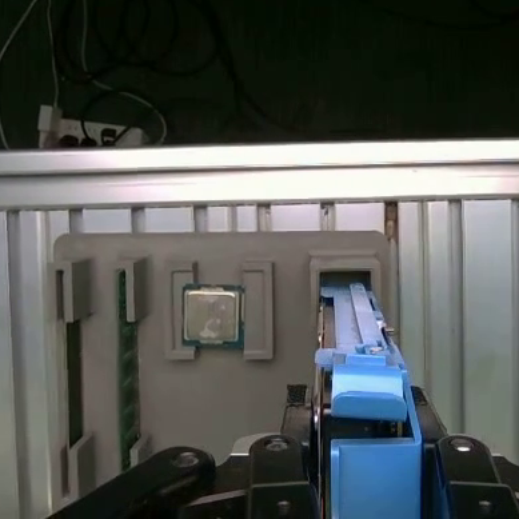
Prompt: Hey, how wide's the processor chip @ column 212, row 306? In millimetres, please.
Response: 34 millimetres

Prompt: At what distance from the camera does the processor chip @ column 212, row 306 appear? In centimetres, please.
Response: 31.4 centimetres

